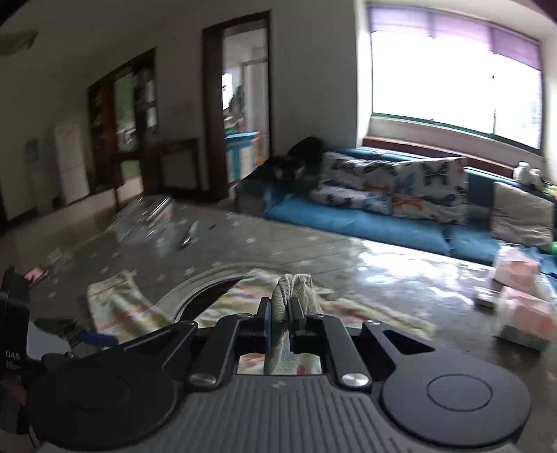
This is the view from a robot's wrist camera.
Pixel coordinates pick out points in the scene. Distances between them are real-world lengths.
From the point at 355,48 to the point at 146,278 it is 215 cm.
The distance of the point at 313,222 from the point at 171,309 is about 119 cm.
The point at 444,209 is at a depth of 152 cm.
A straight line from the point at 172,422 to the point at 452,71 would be 306 cm long.
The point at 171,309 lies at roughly 39 cm from the camera.
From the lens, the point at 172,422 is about 4 cm away.
